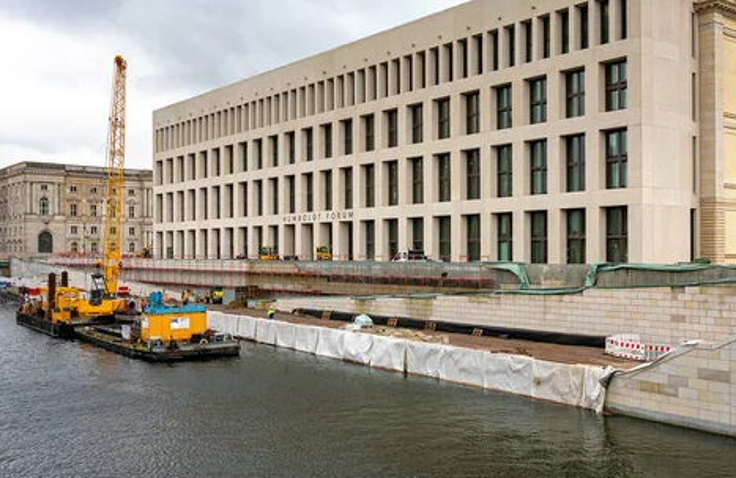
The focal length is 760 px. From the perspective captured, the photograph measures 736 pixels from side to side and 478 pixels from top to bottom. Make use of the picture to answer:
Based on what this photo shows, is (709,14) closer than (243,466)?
No

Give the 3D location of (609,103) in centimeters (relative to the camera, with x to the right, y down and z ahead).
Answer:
(1797, -1010, 5623)

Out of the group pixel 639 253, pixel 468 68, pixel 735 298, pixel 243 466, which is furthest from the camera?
pixel 468 68

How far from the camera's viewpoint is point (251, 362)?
4766 centimetres

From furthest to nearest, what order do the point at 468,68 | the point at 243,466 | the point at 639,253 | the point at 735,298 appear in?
the point at 468,68, the point at 639,253, the point at 735,298, the point at 243,466

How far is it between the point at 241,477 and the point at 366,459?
4260mm

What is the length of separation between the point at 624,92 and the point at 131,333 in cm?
3997

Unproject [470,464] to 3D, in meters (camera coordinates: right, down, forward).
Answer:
(3.41, 7.50, 25.45)

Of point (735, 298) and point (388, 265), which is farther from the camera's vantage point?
point (388, 265)

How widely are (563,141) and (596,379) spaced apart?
3159 cm

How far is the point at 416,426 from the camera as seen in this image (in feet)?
98.8

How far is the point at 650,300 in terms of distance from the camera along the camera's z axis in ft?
124

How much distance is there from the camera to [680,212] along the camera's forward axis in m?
55.8

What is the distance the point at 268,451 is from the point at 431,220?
147 ft

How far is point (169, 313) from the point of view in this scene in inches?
2055

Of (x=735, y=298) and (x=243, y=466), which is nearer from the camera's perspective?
(x=243, y=466)

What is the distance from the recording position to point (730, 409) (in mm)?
26990

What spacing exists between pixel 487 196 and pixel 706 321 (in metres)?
30.5

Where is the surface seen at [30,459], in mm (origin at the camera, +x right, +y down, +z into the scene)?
(-12057, 7883, 27419)

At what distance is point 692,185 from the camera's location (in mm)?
57317

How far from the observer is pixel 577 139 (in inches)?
2316

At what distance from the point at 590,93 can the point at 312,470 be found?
1602 inches

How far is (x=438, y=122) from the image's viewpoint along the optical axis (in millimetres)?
70519
